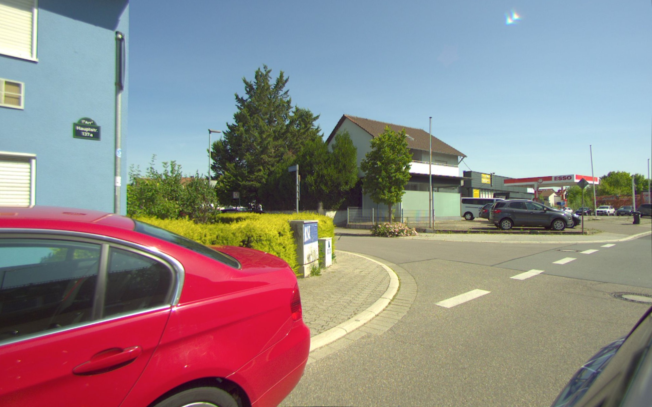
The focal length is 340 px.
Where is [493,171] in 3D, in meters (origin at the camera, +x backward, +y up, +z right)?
(-50.42, 4.04, 25.71)

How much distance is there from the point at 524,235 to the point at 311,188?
15.3 m

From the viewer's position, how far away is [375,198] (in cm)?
1836

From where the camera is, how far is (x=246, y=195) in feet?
113

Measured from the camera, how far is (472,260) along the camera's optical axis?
9062 mm

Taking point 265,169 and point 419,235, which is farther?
point 265,169

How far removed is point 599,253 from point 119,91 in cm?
1291

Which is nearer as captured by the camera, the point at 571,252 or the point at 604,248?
the point at 571,252

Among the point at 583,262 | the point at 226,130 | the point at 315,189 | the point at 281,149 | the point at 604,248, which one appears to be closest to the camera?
the point at 583,262

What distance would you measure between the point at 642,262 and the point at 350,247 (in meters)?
8.10

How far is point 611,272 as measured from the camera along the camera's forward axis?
763 cm

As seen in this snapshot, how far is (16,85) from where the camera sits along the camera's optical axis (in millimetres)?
5444

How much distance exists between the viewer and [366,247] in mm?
11951

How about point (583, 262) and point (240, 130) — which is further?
point (240, 130)

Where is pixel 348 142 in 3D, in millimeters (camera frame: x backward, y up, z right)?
(-28496, 4611, 2287)

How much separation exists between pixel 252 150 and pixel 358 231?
20018 millimetres

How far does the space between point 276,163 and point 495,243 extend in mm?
23953

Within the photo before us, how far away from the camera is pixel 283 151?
34022mm

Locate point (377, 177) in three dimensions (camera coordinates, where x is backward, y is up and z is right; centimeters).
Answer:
(-1831, 118, 305)

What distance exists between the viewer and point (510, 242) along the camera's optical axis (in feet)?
45.8

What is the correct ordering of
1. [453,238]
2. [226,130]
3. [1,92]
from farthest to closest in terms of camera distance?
[226,130] > [453,238] > [1,92]

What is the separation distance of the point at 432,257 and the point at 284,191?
72.1ft

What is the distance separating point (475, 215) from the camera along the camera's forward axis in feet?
96.9
